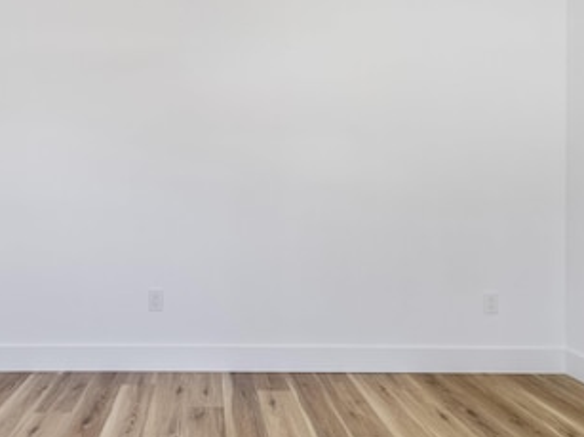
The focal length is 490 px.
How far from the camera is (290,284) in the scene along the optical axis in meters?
2.84

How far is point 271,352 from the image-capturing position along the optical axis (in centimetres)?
281

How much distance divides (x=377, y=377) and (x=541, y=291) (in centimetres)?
107

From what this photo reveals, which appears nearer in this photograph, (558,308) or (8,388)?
(8,388)

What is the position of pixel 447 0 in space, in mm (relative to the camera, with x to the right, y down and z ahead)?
(861, -1256, 2900)

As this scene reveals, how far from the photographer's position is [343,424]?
2254 millimetres

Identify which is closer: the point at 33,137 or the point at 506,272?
the point at 33,137

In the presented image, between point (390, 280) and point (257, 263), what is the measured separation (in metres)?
0.76

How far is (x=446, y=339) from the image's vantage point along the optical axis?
3.00m

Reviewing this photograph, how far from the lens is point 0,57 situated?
246 cm

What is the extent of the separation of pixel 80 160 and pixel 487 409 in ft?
7.90

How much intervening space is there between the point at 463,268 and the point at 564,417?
0.82 m

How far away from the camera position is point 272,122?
2.77 meters

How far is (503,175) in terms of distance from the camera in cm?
301

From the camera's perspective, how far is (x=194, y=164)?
8.86 ft

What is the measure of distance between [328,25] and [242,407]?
209cm

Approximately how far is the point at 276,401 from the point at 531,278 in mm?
1644

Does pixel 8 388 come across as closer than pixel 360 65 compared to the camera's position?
Yes

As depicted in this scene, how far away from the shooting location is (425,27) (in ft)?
9.48

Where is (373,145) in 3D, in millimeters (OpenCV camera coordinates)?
(437, -429, 2880)

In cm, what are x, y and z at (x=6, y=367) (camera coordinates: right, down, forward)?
(-160, 83, 255)
